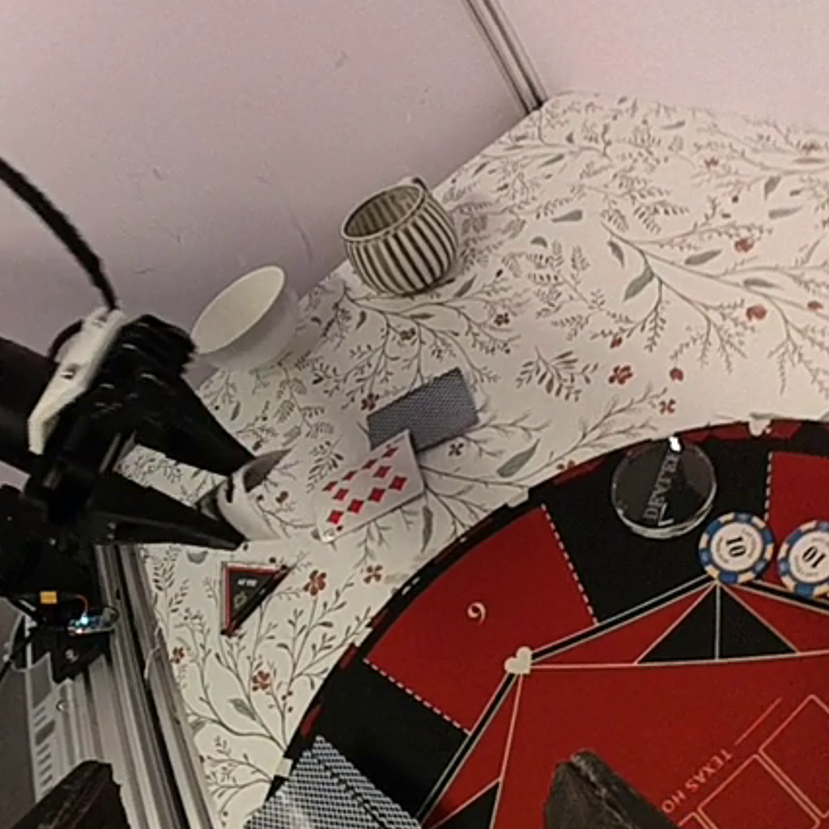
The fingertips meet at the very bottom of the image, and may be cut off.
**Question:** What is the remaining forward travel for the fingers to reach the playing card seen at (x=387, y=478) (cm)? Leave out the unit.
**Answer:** 34.9

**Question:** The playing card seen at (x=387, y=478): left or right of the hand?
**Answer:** right

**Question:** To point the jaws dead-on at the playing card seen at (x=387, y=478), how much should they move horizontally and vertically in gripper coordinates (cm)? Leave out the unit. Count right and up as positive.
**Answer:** 4.2, -12.3

